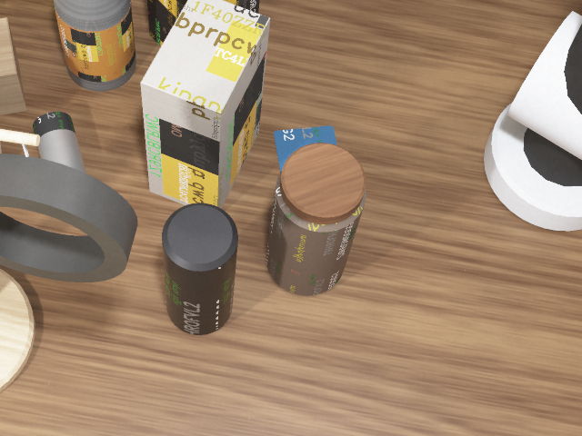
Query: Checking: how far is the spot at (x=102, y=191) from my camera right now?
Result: 21.0 inches.
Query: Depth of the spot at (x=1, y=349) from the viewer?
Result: 31.3 inches.
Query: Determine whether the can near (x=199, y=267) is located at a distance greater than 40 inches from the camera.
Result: No.
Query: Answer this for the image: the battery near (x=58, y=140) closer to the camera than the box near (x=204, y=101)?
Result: No.
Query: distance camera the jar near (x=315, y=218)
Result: 28.5 inches.
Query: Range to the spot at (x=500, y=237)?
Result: 35.0 inches.
